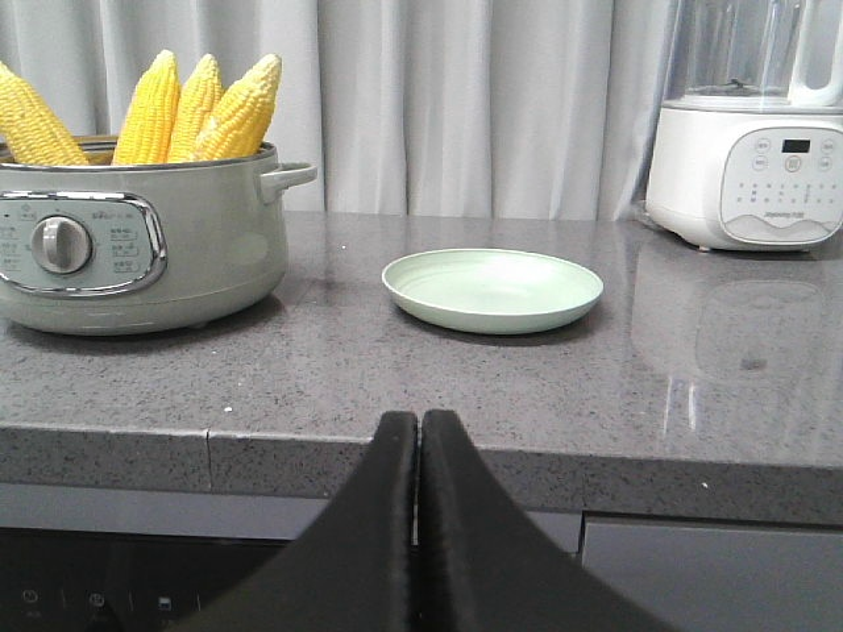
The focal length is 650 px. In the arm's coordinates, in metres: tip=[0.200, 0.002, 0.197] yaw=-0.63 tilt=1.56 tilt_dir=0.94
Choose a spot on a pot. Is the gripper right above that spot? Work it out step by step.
Pot: at (136, 249)
Where the gripper would land: below the picture
Error right in the picture ~ -0.195 m
Error up in the picture ~ 0.338 m
Picture right, in the arm's axes = (cos(yaw), sin(yaw)) = (cos(-0.63), sin(-0.63)) = (0.808, -0.589)
Picture up, in the arm's axes = (-sin(yaw), cos(yaw)) = (0.589, 0.808)
Move = error right * picture right + error up * picture up = -0.195 * (0.808, -0.589) + 0.338 * (0.589, 0.808) = (0.042, 0.388) m
New position = tip + move = (0.200, 0.002) + (0.042, 0.388) = (0.242, 0.390) m
Length of the move = sqrt(0.042**2 + 0.388**2) = 0.390 m
Lined up (within 0.02 m)? 0.390 >= 0.02, so no
